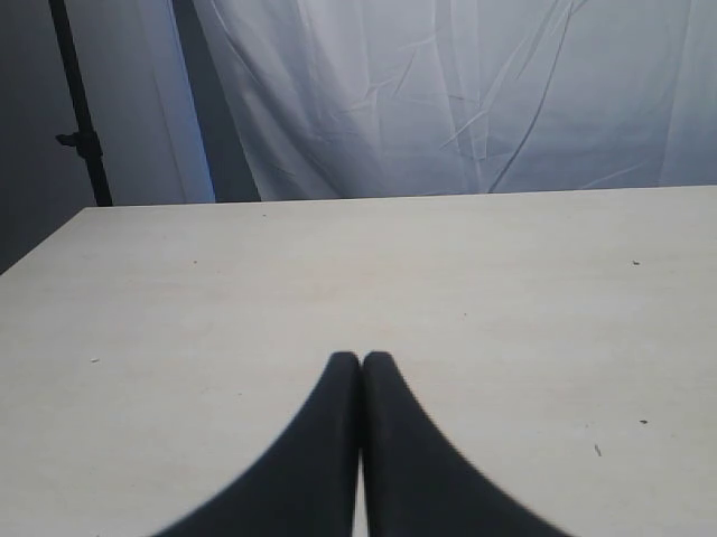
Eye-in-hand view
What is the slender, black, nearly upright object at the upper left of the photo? It is a black pole with a small knob or clamp on it.
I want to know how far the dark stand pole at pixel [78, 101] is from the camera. 74.2 centimeters
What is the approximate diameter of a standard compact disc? About 12 centimetres
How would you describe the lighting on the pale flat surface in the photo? Soft and fairly even
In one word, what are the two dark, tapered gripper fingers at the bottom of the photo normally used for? Grasping
